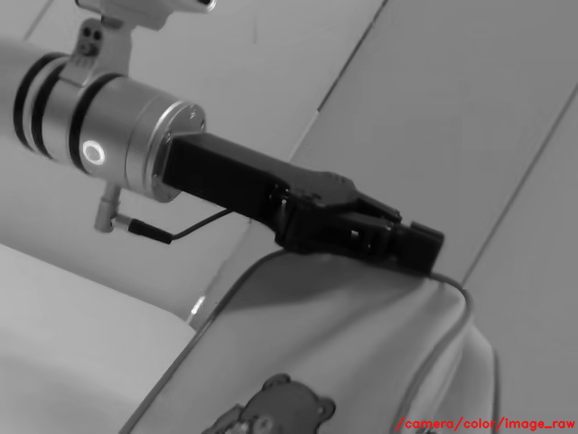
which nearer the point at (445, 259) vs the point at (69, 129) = The point at (69, 129)
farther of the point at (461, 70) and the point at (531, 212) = The point at (461, 70)
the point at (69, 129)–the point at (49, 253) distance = 22.2 inches
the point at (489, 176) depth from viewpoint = 25.4 inches
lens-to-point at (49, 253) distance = 30.5 inches
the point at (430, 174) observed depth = 27.8 inches
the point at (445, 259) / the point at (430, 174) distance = 4.8 inches
